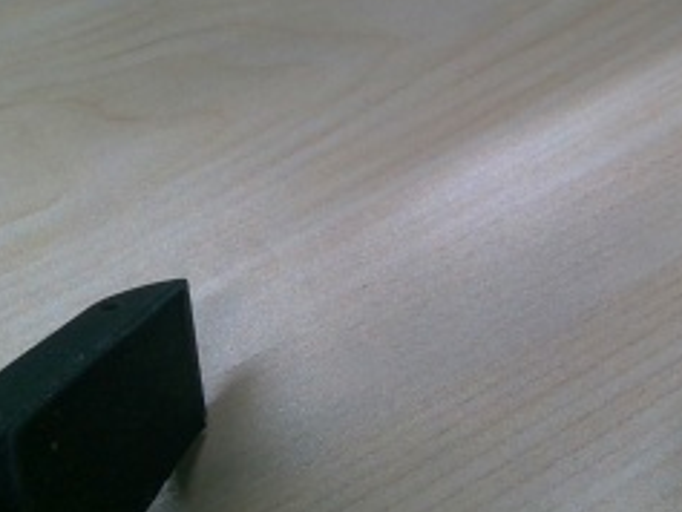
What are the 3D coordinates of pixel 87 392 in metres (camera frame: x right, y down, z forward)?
(-0.027, 0.015, 0.073)

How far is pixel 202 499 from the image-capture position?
0.127 metres

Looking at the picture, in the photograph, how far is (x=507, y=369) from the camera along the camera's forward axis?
12.9 cm

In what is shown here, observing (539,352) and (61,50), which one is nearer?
(539,352)

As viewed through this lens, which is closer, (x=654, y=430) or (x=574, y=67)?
(x=654, y=430)

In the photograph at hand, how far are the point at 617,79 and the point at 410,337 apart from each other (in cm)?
9.5

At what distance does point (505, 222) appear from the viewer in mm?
148

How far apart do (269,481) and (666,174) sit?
0.119 meters

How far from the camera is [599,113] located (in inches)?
6.29

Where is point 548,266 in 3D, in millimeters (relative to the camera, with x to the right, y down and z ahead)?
(48, 2, 140)

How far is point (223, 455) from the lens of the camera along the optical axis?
13.1cm

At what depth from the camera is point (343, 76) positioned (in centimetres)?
18.0

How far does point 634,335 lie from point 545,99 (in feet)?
0.233

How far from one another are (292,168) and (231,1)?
66mm

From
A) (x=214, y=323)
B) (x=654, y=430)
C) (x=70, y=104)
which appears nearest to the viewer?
(x=654, y=430)

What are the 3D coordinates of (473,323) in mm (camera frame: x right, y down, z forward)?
(29, 15, 136)

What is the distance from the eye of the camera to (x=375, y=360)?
0.136m

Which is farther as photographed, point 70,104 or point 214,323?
point 70,104

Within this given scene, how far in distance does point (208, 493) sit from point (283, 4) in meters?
0.141

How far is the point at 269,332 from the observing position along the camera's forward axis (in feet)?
0.470

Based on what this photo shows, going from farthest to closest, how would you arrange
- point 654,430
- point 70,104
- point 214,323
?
point 70,104
point 214,323
point 654,430

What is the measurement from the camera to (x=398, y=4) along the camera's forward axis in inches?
7.45

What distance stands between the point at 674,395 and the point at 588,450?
0.022 meters
